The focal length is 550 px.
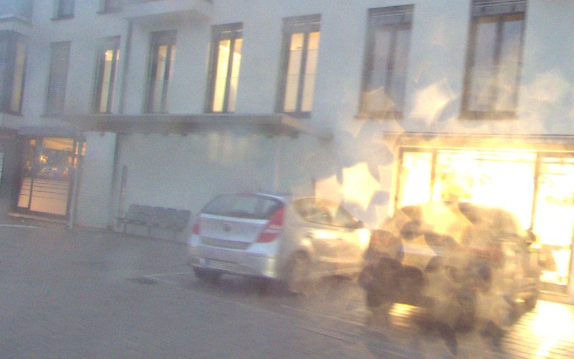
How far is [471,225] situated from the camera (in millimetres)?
5920

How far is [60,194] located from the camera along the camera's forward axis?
1990cm

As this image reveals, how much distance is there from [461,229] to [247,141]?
938cm

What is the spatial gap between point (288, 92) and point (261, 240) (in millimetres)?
7311

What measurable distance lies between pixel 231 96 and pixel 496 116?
7.49 meters

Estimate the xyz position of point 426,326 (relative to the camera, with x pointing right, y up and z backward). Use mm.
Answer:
(1686, -1705, -6393)

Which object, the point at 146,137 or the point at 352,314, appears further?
the point at 146,137

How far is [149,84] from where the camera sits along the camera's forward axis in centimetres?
1758

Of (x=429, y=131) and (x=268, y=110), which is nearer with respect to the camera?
(x=429, y=131)

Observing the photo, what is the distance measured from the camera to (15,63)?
21.2 metres

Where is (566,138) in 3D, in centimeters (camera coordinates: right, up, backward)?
(514, 76, -957)

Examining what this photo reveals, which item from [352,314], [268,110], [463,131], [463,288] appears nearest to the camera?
[463,288]

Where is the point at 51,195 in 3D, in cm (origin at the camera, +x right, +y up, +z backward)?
(-773, -59, -2006)

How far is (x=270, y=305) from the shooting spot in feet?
24.3

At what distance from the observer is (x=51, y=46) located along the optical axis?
20743 millimetres

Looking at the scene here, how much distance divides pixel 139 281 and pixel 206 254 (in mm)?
1196

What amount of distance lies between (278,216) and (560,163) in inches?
223

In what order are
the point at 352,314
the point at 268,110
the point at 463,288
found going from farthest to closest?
the point at 268,110, the point at 352,314, the point at 463,288

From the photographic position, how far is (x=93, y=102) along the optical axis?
62.7 ft

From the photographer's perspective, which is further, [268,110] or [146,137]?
[146,137]

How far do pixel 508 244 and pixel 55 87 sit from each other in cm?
1838

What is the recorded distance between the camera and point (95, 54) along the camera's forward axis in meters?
19.1

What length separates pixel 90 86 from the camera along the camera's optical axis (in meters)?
19.1
